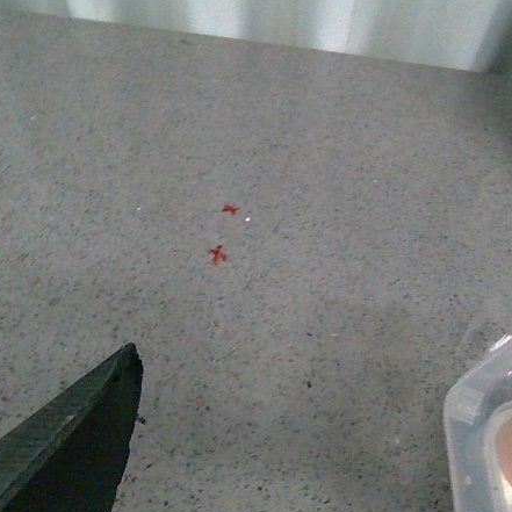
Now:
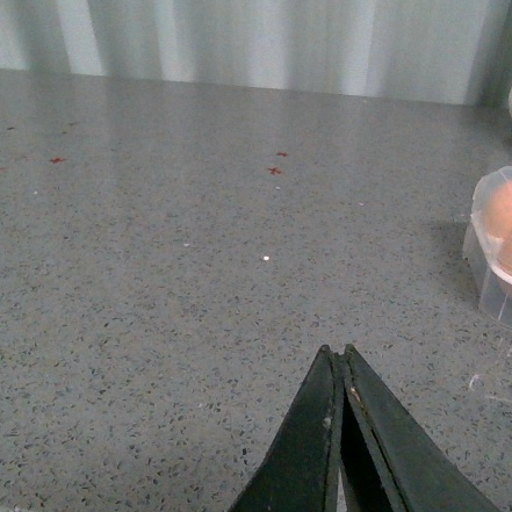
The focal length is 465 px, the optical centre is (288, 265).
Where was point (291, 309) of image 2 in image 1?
out of view
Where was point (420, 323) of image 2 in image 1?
out of view
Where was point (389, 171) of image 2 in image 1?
[373, 243]
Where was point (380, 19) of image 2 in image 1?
out of view
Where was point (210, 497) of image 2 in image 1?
out of view
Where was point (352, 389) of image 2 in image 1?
on the gripper
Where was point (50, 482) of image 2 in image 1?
out of view
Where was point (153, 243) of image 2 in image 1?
hidden
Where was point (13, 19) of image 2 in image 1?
out of view
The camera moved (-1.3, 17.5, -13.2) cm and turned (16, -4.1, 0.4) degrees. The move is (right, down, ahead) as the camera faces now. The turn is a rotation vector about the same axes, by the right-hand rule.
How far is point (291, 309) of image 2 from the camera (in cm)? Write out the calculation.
Match in image 1: out of view, so can't triangulate
Depth ≈ 27.5 cm
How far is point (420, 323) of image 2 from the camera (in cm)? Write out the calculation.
Match in image 1: out of view, so can't triangulate
Depth ≈ 27.0 cm
